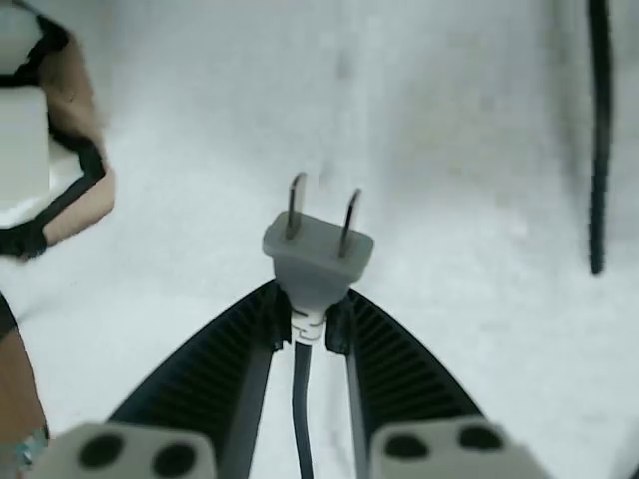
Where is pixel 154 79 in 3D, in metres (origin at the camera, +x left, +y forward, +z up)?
(0.058, 0.165, 0.056)

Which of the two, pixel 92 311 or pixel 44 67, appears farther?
pixel 92 311

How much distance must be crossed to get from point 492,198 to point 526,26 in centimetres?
5.0

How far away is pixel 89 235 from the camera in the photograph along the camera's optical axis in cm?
20.2

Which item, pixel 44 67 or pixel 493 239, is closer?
pixel 493 239

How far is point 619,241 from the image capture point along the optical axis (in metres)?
0.140

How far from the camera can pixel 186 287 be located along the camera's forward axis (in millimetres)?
197

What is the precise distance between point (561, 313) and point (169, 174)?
0.497ft

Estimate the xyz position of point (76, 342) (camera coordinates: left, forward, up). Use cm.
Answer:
(12.1, 23.1, -5.6)

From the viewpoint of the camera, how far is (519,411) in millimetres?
171

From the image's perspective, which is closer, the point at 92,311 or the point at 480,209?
the point at 480,209

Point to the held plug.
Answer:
(318, 254)

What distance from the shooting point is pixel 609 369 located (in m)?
0.157

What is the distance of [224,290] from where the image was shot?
191 mm

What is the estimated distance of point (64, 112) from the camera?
0.180m

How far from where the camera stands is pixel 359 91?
0.146m

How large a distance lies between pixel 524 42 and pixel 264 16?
7.9cm
